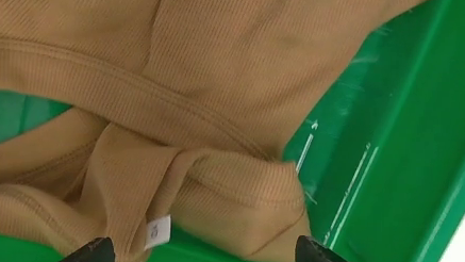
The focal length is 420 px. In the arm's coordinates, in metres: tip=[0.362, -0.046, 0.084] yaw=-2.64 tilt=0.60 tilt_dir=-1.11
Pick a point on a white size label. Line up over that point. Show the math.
White size label: at (160, 227)
Going straight down, the gripper lands at: (201, 209)
Error right in the picture ~ -0.017 m
Error up in the picture ~ 0.000 m
Picture right, in the arm's axes = (cos(yaw), sin(yaw)) = (cos(-2.64), sin(-2.64)) = (-0.877, -0.481)
Picture up, in the arm's axes = (-sin(yaw), cos(yaw)) = (0.481, -0.877)
Move = error right * picture right + error up * picture up = -0.017 * (-0.877, -0.481) + 0.000 * (0.481, -0.877) = (0.015, 0.008) m
Goal = tip + move = (0.362, -0.046) + (0.015, 0.008) = (0.377, -0.038) m
Length of the move = sqrt(0.015**2 + 0.008**2) = 0.017 m
Lined up before moving (within 0.02 m)? 0.017 < 0.02, so yes
